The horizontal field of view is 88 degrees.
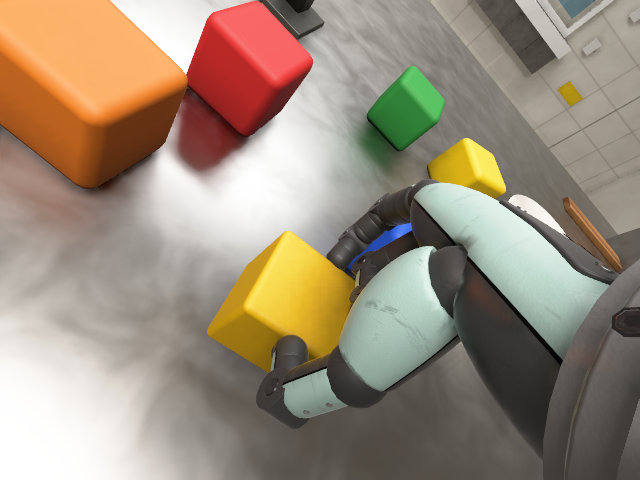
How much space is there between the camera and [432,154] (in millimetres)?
485

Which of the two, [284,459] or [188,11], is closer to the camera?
[284,459]

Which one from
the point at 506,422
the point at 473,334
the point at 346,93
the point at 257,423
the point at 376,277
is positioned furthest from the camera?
the point at 346,93

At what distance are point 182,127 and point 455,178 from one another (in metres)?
0.312

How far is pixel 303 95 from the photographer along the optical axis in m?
0.353

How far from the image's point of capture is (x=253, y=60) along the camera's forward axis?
224mm

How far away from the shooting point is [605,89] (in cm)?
274.2

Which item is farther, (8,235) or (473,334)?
(8,235)

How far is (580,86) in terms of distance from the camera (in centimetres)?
279.3

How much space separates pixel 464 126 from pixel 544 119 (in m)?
3.144

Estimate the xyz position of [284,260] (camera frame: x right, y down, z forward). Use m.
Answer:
(-0.015, 0.009, 0.140)

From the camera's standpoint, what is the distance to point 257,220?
249 mm

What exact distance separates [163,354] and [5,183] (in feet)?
0.384

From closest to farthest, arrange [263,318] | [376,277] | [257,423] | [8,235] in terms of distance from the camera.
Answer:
[376,277] < [263,318] < [8,235] < [257,423]

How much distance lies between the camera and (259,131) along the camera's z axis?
29.0 cm

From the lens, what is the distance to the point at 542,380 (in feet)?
0.166

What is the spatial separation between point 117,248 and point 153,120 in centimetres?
7.3

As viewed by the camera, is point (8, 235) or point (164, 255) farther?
point (164, 255)

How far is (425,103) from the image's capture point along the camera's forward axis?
0.372 meters

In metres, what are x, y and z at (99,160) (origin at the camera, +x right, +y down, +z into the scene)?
(-0.110, -0.040, 0.166)

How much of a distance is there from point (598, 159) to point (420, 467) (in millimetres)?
3903

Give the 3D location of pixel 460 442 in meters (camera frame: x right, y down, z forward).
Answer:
(0.118, 0.170, 0.277)

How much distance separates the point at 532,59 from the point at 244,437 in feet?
11.389
